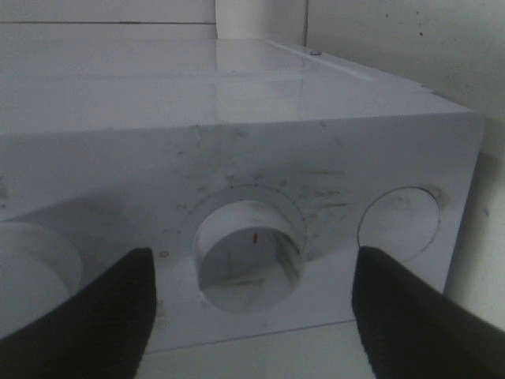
Prompt: Tell me whether the jaws would still fall short of the round button seen at (398,224) once pushed 6cm along their axis.
Response: No

Prompt: left or right to line up w/ the round button seen at (398,224)?
Response: Looks like right.

